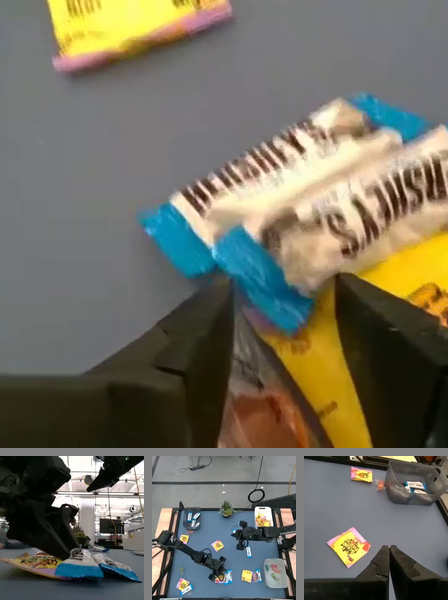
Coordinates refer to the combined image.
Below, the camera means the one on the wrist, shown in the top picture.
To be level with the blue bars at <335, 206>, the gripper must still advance 1.3 centimeters.
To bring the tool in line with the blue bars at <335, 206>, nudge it right.
